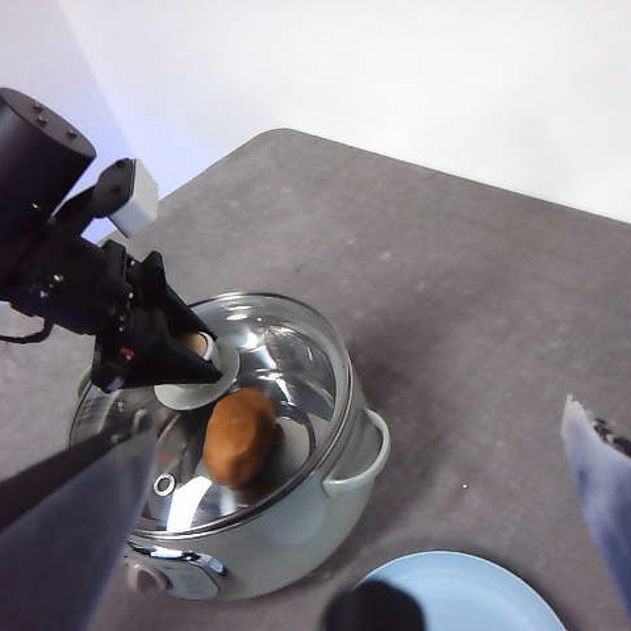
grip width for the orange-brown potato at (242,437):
0.065 m
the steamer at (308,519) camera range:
0.455 m
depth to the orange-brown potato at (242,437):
0.509 m
